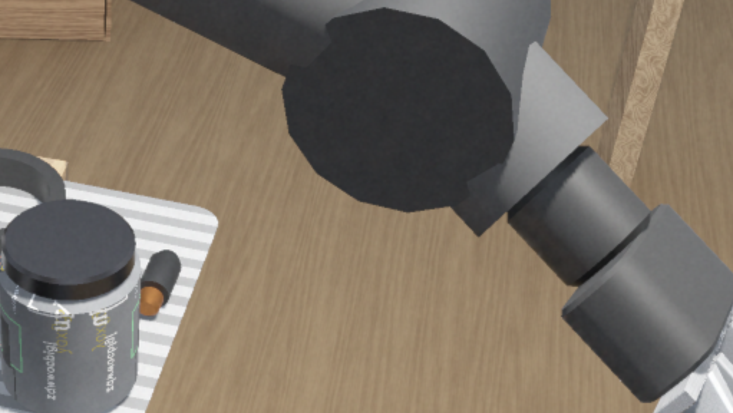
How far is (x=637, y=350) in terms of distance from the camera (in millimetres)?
551

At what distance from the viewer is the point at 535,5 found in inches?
23.70

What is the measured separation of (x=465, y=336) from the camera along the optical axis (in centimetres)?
225.0

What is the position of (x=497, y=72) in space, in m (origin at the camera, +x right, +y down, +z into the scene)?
(0.047, -0.048, 0.547)

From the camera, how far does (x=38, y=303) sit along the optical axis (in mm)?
789

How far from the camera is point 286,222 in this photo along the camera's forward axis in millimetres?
2414

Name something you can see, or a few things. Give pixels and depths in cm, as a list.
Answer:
- jar (69, 309): 78.9 cm
- plug (158, 281): 91.3 cm

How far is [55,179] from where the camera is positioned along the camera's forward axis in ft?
3.198

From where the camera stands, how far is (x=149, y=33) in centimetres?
281.2

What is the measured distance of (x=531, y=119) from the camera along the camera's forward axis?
1.870 ft
